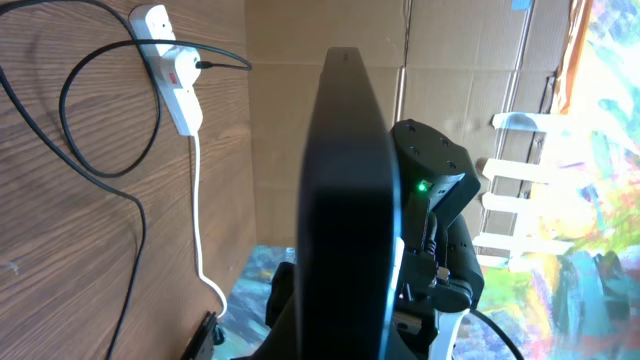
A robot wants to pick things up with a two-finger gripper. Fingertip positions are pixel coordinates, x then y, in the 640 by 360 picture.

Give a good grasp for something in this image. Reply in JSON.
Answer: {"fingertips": [[60, 38], [90, 132]]}

